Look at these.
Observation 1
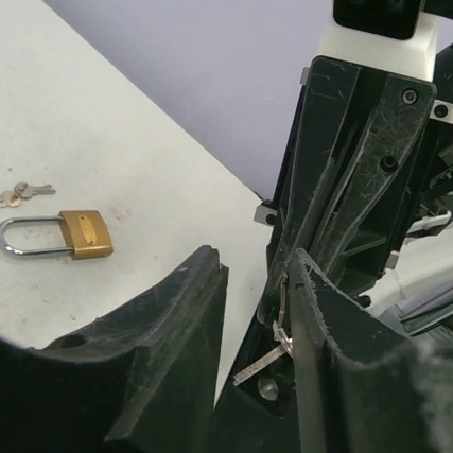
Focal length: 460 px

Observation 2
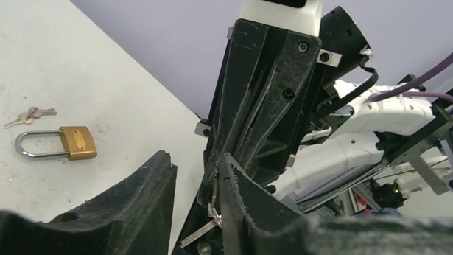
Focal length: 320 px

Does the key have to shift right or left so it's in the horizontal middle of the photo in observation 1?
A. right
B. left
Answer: A.
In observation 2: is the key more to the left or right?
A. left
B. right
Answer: A.
